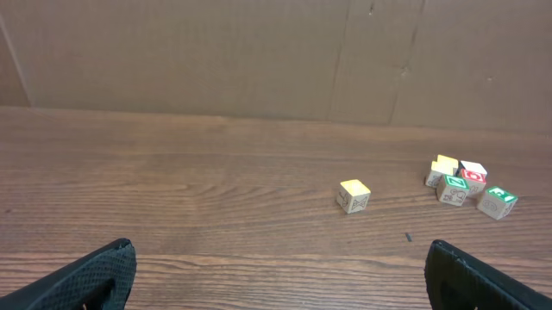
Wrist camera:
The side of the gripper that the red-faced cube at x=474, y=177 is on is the right.
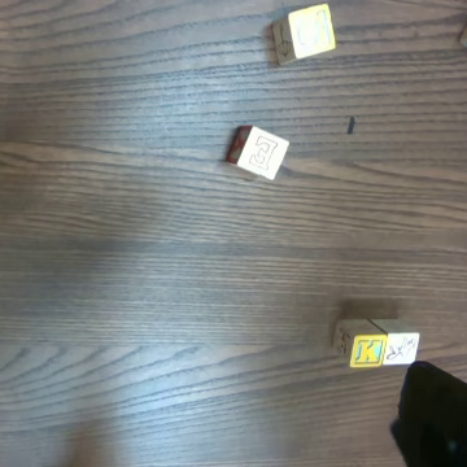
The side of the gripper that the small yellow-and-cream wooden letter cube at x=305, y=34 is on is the right.
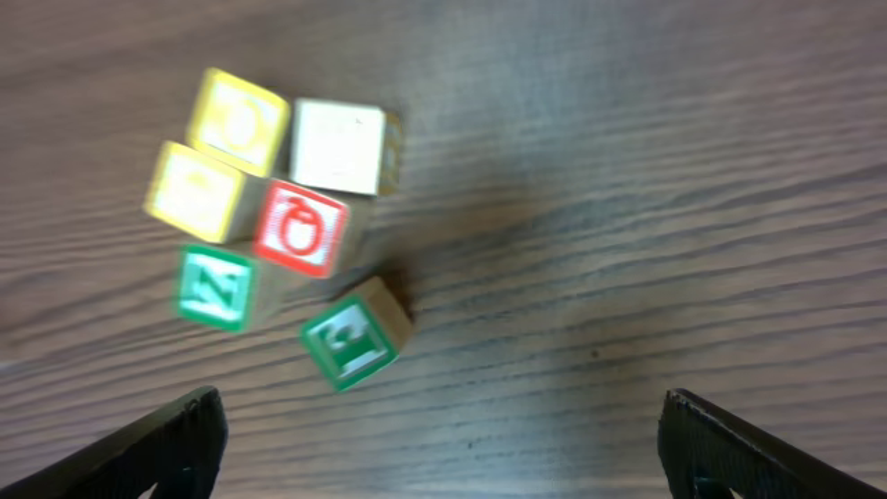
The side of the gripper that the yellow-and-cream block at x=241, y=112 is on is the left.
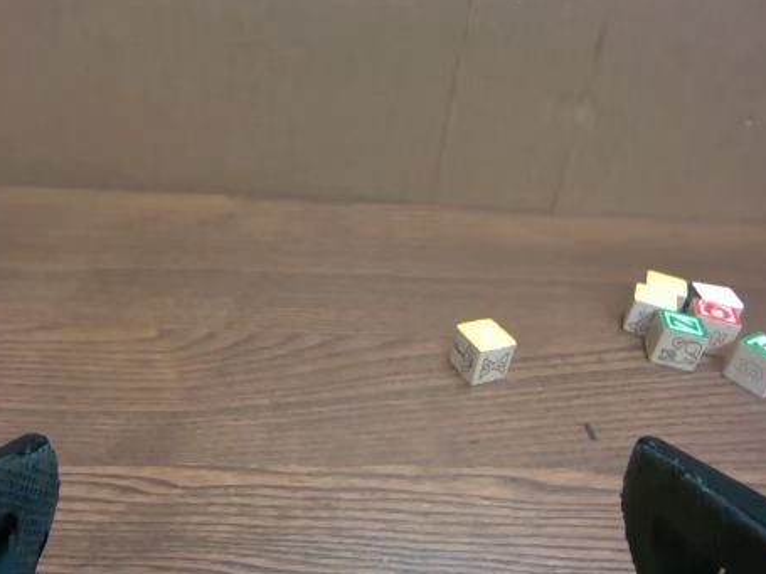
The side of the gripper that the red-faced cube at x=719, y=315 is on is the right.
